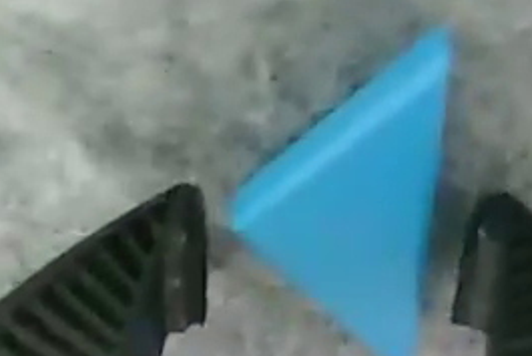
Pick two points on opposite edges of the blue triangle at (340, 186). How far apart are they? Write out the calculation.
Actual size ≈ 2.3 cm
Edge pixels: (254, 174), (436, 201)
Size in the image = √((436 - 254)² + (201 - 174)²) = 184 px
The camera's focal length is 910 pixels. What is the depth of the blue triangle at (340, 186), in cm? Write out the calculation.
Depth = focal length · actual size / size in the image = 910 · 2.3 / 184 = 11.4 cm
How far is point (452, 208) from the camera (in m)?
0.122
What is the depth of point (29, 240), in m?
0.125
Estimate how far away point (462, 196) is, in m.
0.121
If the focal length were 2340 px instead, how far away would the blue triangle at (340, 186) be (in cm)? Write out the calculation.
Depth = focal length · actual size / size in the image = 2340 · 2.3 / 184 = 29.2 cm
